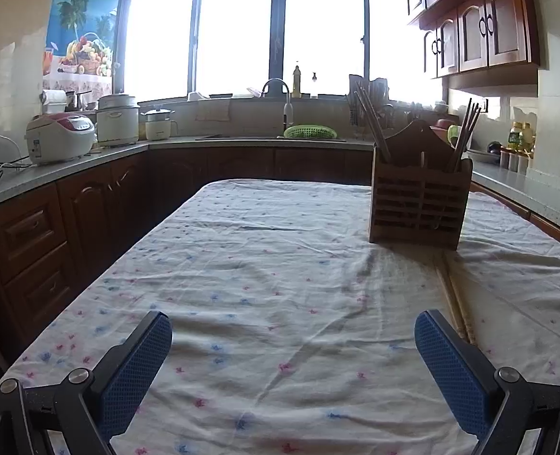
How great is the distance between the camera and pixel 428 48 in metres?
1.626

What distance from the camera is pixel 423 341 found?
9.8 centimetres

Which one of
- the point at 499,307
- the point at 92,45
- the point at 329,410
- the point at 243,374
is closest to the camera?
the point at 329,410

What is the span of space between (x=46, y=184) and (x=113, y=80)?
1538mm

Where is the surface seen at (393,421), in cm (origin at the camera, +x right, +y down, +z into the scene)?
(7.5, 13.2, 16.0)

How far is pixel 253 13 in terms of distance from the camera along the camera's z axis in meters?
1.762

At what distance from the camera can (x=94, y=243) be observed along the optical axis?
1089 millimetres

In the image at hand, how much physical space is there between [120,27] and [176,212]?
86.15 inches

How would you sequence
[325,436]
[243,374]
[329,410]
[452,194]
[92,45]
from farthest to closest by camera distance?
[92,45] > [452,194] > [243,374] > [329,410] > [325,436]

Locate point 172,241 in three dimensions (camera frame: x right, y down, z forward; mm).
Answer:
(-160, 20, 426)

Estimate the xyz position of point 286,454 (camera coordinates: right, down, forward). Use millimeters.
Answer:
(2, 138, 143)

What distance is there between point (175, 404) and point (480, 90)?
7.107ft

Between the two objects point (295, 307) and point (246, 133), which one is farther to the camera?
point (246, 133)

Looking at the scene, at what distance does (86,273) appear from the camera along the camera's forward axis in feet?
3.372

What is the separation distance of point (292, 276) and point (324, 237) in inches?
4.86

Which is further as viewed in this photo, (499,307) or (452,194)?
(452,194)

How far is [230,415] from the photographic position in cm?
17.1

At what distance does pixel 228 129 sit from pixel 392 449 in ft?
6.531

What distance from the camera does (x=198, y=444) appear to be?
0.147 meters

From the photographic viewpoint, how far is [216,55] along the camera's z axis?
1899 mm

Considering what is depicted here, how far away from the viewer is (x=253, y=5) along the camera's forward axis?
173.5 cm

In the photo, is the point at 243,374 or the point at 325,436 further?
the point at 243,374

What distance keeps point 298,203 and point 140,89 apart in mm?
2061
